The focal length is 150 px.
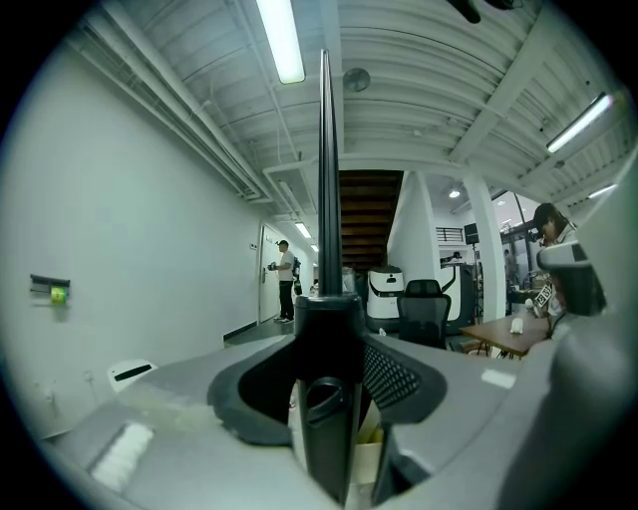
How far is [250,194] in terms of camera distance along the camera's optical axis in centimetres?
220.6

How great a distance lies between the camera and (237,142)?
1.487 metres

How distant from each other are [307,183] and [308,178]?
0.435 ft

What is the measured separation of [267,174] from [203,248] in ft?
4.128

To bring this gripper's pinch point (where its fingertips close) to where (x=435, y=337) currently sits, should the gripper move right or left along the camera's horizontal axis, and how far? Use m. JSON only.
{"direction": "right", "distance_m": 1.048}

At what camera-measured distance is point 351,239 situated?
9.791 ft

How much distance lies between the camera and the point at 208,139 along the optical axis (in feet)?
3.569

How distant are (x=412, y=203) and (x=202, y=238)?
2.879 metres

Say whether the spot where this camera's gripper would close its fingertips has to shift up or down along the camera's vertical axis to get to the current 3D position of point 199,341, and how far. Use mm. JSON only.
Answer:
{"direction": "down", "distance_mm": 962}

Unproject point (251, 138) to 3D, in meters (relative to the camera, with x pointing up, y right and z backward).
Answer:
(1.460, -0.872, -1.516)

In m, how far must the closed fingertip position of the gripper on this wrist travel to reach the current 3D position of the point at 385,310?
2.424

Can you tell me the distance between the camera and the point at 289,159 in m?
1.890

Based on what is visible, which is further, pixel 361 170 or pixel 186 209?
pixel 361 170

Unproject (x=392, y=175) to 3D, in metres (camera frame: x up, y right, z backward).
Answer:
(1.176, 1.054, -1.963)

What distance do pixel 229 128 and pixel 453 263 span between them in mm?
3384

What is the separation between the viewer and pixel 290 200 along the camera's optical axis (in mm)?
2635

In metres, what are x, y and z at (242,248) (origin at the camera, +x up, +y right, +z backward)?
(0.104, -1.296, -2.324)

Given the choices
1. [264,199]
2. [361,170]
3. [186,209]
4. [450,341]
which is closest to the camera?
[450,341]

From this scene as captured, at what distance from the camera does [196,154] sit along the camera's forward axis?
4.137 ft

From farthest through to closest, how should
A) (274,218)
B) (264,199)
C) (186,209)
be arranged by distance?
(274,218)
(264,199)
(186,209)

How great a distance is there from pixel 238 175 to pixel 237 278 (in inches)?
59.52

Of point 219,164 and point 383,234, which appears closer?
point 219,164

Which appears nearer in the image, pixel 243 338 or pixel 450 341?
pixel 450 341

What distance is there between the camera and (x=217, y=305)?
67.82 inches

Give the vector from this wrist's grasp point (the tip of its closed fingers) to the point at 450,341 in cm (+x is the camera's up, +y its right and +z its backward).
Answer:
(-73.8, 116.9, -90.0)

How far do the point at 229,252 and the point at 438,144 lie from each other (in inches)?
129.79

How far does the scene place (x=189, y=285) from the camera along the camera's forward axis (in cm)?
131.9
